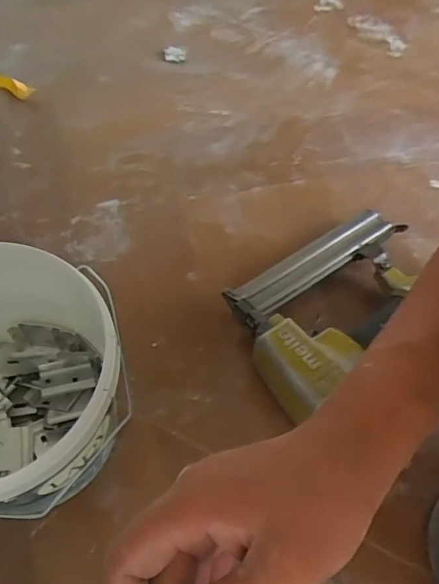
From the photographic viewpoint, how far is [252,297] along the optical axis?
51.3cm

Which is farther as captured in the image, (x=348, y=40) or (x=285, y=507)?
(x=348, y=40)

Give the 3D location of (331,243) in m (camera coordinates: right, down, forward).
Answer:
(0.120, -0.052, 0.564)

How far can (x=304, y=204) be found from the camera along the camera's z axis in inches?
25.17

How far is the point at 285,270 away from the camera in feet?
1.77

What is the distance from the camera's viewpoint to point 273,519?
20.7cm

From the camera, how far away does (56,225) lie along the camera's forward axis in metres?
0.59

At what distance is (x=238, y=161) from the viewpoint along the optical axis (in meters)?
0.67

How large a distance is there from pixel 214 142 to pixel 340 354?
0.35 meters

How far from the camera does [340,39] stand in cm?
82.1

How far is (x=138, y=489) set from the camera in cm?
44.2

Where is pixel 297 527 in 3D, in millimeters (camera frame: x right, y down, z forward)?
(32, 97, 206)

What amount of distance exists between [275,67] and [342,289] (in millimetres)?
387

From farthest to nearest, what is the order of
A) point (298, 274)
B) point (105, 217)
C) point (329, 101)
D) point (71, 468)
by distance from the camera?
point (329, 101)
point (105, 217)
point (298, 274)
point (71, 468)

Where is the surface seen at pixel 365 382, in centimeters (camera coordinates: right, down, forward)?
(7.5, 4.7, 26.4)

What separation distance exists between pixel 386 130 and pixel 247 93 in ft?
0.64

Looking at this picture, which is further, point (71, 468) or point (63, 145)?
point (63, 145)

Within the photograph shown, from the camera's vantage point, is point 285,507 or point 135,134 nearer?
point 285,507

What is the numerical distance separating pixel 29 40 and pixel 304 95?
1.362 ft

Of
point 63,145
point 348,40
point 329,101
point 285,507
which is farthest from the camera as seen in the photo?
point 348,40

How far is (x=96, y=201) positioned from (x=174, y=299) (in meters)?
0.17

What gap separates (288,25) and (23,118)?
437mm

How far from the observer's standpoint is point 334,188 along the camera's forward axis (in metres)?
0.65
